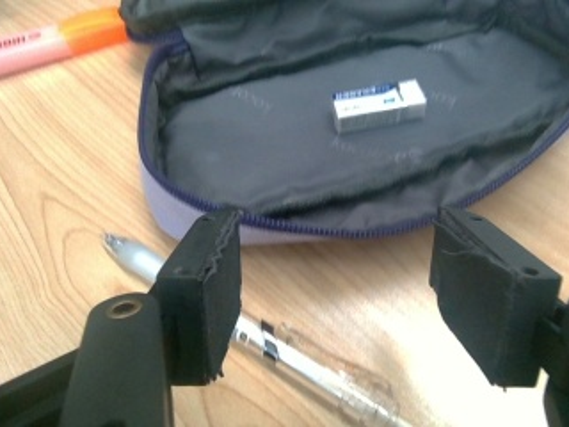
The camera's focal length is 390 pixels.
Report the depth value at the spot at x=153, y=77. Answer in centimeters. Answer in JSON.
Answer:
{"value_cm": 19.0}
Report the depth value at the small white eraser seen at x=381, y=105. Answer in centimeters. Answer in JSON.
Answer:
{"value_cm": 18.0}
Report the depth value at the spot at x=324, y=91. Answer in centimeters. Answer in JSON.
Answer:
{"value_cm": 20.5}
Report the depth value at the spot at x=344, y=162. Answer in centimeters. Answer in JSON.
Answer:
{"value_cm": 17.6}
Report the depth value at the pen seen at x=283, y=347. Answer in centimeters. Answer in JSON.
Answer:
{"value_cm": 14.4}
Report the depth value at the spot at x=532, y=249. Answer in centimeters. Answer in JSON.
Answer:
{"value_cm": 15.3}
